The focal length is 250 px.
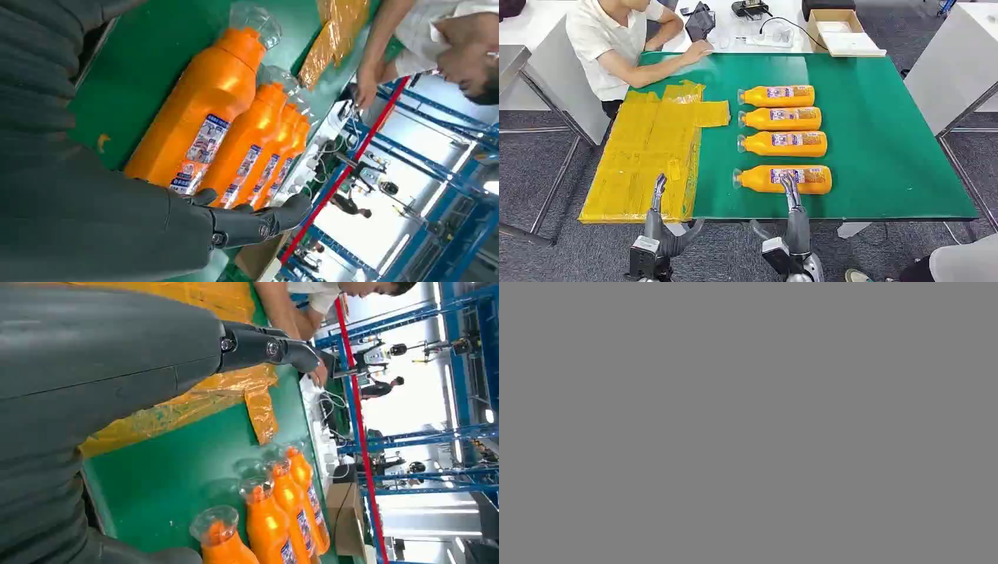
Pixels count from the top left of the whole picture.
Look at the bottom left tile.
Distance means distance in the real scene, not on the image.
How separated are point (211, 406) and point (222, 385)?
6.1cm

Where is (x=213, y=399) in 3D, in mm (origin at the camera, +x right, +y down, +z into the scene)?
(-64, -40, 411)

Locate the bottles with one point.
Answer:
(271, 523)

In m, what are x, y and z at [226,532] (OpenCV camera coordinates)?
(-0.033, 0.133, 0.308)

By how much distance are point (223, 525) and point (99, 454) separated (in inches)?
6.48

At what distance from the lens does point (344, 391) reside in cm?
254.0

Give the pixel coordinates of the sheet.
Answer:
(235, 390)

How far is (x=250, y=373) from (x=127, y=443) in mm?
334

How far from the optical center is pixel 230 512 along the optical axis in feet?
1.07

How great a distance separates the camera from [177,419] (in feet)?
1.09

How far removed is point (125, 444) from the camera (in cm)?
26.1

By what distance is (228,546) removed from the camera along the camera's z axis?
0.31 meters

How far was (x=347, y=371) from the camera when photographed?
236.3 cm

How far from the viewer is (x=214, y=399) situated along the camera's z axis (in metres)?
0.41

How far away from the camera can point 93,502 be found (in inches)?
8.70
